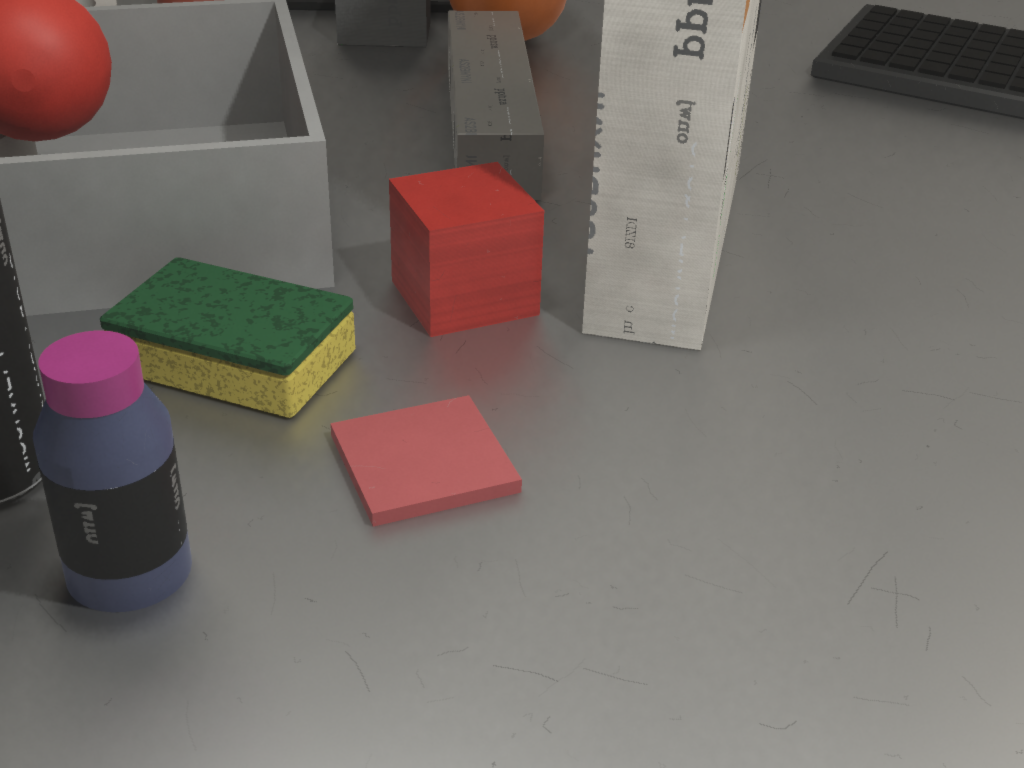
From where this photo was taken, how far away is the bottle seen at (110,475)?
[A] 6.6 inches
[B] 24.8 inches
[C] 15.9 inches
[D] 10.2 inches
C

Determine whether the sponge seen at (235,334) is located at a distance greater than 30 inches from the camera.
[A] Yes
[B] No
B

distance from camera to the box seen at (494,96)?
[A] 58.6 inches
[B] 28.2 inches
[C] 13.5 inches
B

